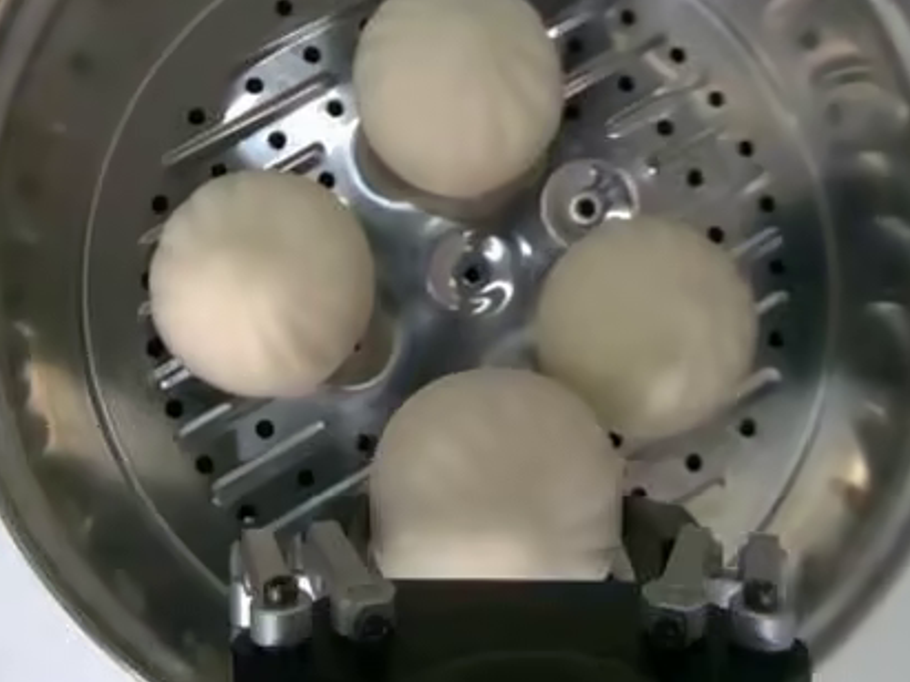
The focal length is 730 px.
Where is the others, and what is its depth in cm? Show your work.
Pixel: (457, 52)
Edges: (366, 135), (548, 35)
Size in pixels = sqrt((548 - 366)**2 + (135 - 35)**2) = 208 px
Actual size ~ 7.1 cm
Depth = focal length * actual size / size in pixels = 730 * 7.1 / 208 = 24.9 cm
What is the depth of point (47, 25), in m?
0.210
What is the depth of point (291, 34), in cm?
27.7
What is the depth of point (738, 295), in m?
0.237
